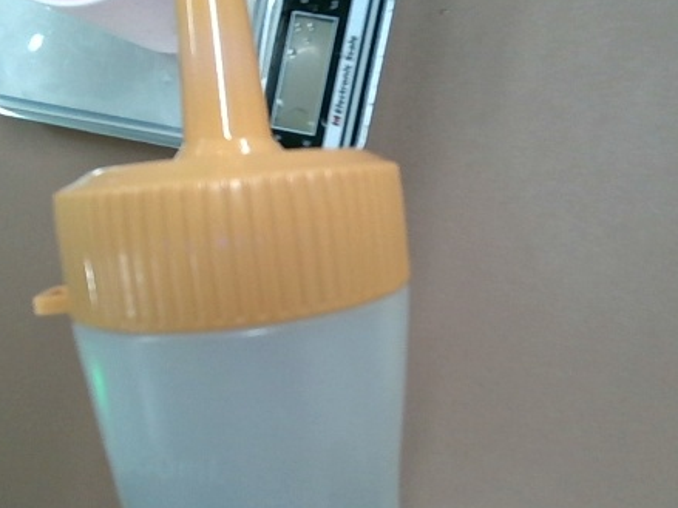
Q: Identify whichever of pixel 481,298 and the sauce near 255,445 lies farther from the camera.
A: pixel 481,298
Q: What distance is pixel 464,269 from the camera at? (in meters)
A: 0.292 meters
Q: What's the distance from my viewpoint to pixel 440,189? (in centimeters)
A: 29.4 centimeters
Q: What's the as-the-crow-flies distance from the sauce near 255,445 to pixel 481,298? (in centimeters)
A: 22.0 centimeters
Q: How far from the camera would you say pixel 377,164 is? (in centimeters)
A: 8.9 centimeters
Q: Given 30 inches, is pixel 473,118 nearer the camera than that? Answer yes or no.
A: yes
